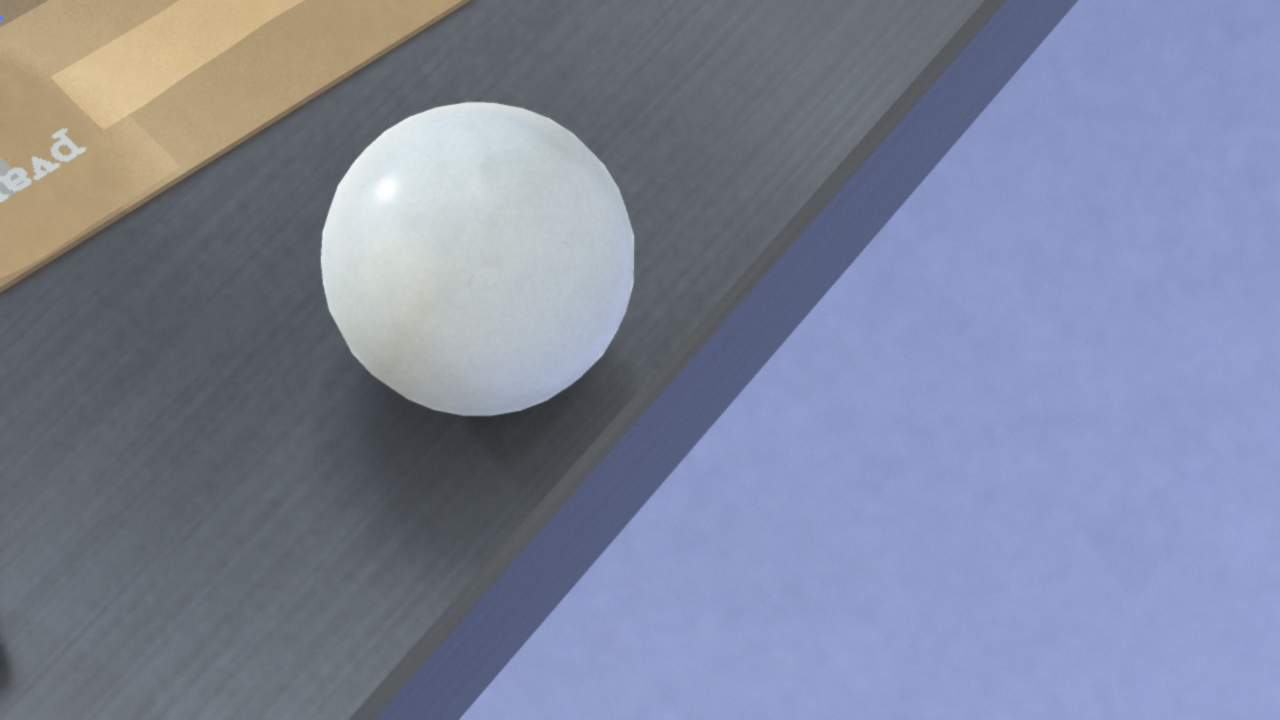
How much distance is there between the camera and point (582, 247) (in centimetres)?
42.8

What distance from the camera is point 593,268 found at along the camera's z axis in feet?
1.408

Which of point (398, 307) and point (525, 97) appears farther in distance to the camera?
point (525, 97)

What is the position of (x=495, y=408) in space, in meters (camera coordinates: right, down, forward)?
(-0.019, 0.007, 0.437)

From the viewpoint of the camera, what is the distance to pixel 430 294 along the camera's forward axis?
1.388 ft

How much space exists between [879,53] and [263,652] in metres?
0.138

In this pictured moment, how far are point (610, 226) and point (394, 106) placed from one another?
0.067 metres

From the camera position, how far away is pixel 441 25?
497 mm

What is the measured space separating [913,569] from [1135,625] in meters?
0.092

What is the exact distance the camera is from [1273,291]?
141.3cm

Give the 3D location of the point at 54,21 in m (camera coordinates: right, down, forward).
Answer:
(-0.089, -0.052, 0.494)

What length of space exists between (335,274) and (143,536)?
4.5cm

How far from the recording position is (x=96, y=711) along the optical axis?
425 mm

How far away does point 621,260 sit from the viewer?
43.5cm

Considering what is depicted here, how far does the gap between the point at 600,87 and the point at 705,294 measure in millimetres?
42

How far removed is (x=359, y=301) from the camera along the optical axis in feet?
1.408

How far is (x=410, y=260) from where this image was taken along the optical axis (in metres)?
0.423

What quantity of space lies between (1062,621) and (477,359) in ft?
2.992

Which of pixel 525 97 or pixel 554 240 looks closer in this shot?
pixel 554 240

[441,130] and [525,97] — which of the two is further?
[525,97]

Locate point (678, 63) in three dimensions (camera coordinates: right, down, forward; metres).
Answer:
(0.006, -0.045, 0.493)
